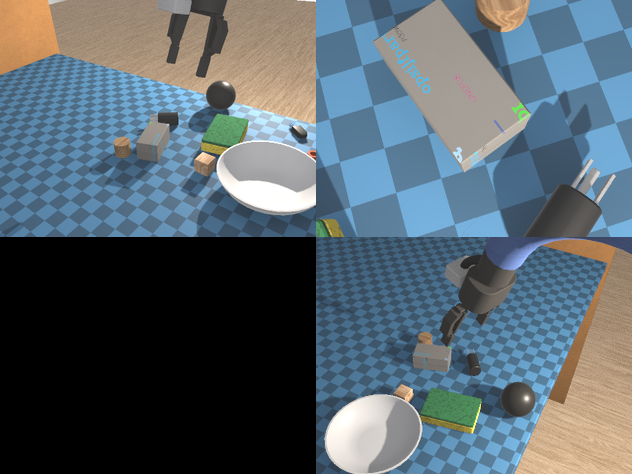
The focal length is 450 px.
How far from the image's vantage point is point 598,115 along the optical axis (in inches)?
9.77

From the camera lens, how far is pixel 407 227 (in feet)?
0.78

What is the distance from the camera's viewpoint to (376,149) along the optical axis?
0.808 ft

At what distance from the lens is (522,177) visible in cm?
24.2

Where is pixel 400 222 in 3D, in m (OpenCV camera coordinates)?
(-0.039, 0.055, 0.238)

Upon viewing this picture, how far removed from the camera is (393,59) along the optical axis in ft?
0.71

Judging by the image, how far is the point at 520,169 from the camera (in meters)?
0.24

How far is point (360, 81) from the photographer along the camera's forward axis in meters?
0.26

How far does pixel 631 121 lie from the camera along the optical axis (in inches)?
9.73

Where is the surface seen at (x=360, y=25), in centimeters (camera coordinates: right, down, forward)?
(-6.7, -5.4, 26.2)

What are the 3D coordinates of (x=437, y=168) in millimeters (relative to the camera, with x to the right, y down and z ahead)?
(-19, 27, 244)

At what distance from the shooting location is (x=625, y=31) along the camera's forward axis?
0.848 ft
